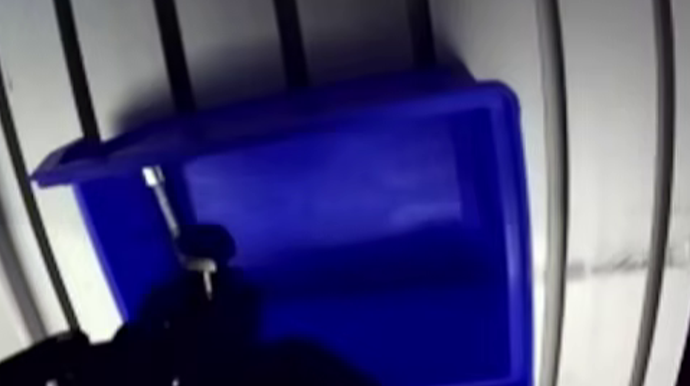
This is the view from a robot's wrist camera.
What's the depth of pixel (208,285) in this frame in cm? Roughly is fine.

16

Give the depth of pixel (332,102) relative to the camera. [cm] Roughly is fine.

16

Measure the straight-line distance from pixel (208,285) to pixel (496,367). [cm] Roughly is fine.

10

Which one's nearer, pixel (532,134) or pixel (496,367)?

pixel (496,367)

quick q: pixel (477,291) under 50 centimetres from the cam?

yes

